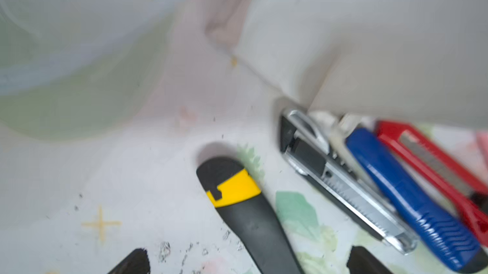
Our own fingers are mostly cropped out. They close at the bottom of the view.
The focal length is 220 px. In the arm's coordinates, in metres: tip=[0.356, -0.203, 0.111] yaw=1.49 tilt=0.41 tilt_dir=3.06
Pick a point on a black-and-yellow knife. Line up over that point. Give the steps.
Black-and-yellow knife: pixel (243, 207)
Going straight down, the gripper lands at: (251, 201)
Error right in the picture ≈ -0.007 m
Error up in the picture ≈ -0.005 m
Picture right, in the arm's axes = (cos(yaw), sin(yaw)) = (cos(1.49), sin(1.49)) = (0.081, 0.997)
Picture up, in the arm's axes = (-sin(yaw), cos(yaw)) = (-0.997, 0.081)
Move = error right · picture right + error up · picture up = -0.007 · (0.081, 0.997) + (-0.005) · (-0.997, 0.081) = (0.004, -0.007) m
New position = tip + move = (0.356, -0.203) + (0.004, -0.007) = (0.360, -0.210) m
Length of the move = √(0.004² + (-0.007)²) = 0.008 m
Lined up before the move (within 0.02 m)? 0.008 < 0.02, so yes
